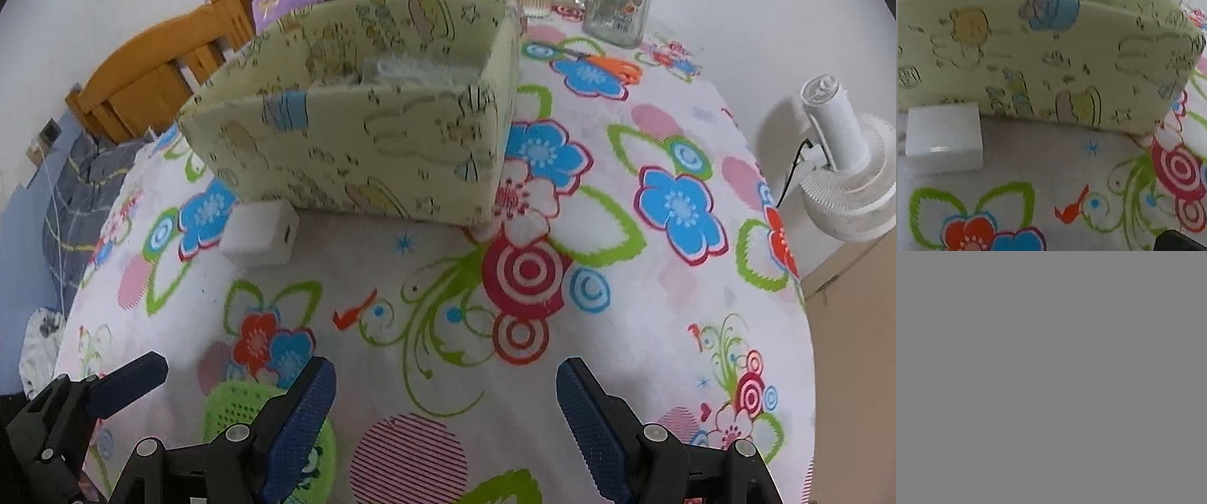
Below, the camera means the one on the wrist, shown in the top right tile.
Q1. What's the distance to the white charger block near (943, 142) from the camera position? Use a full sentence.
A1. The estimated depth of the white charger block near (943, 142) from the camera is 16.1 centimetres.

Q2. Estimate the true distance between the pale green patterned box near (1031, 61) and the spot at pixel (1189, 151). Use a full sentence.
A2. A straight line from the pale green patterned box near (1031, 61) to the spot at pixel (1189, 151) would be 15.2 centimetres long.

Q3. What is the range offset of the spot at pixel (1114, 131) behind the pale green patterned box near (1031, 61)? Use a full sentence.
A3. From the viewpoint, the spot at pixel (1114, 131) is farther than the pale green patterned box near (1031, 61) by approximately 5.9 centimetres.

Q4. Give me the depth of the spot at pixel (1189, 151). Use a full sentence.
A4. The depth of the spot at pixel (1189, 151) is 23.2 centimetres.

Q5. How much is the distance from the white charger block near (943, 142) to the spot at pixel (1130, 12)? Use a full sentence.
A5. distance from the white charger block near (943, 142) to the spot at pixel (1130, 12) is roughly 12.7 centimetres

Q6. Say how far the spot at pixel (1005, 183) is from the spot at pixel (1073, 146). Use a full sentence.
A6. Measured point to point, the spot at pixel (1005, 183) and the spot at pixel (1073, 146) are 5.7 centimetres apart.

Q7. So how far away from us is the spot at pixel (1058, 225) in this picture? Use a full sentence.
A7. Looking through the camera, the spot at pixel (1058, 225) is about 16.5 centimetres away.

Q8. Please tell me whether the spot at pixel (1005, 183) or the spot at pixel (1033, 12) is farther from the camera. Use a full sentence.
A8. Checking the spot at pixel (1005, 183) against the spot at pixel (1033, 12), the farther from the camera turns out to be the spot at pixel (1005, 183).

